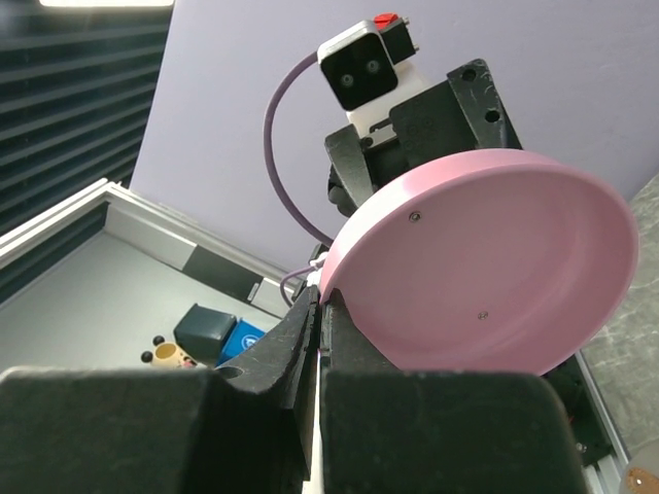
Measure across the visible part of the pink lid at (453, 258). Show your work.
Real size ≈ 10.5 cm
Endpoints: (329, 254), (634, 266)
Size in pixels = √((634 - 329)² + (266 - 254)²) = 305 px
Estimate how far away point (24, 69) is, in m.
2.272
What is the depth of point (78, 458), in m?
0.030
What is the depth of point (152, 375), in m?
0.034
